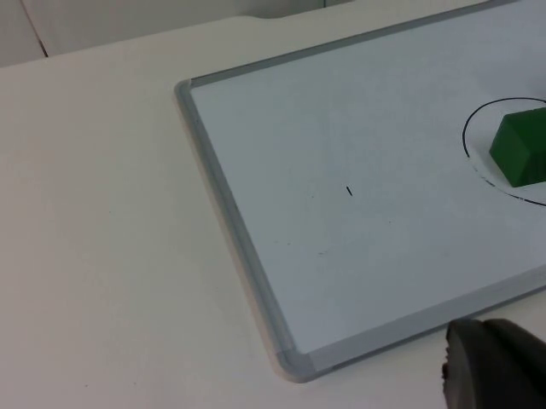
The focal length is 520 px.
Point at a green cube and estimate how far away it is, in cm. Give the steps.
Pixel: (518, 148)
Edges: (517, 112), (517, 186)
Apparent size = 186 - 112 = 74 px
Real size ≈ 6.8 cm
Distance = focal length * real size / apparent size = 520 * 6.8 / 74 = 47.8 cm
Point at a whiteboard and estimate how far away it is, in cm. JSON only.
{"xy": [381, 230], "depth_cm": 47.9}
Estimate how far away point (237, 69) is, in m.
0.65
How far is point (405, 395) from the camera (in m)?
0.38
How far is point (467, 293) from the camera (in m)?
0.43
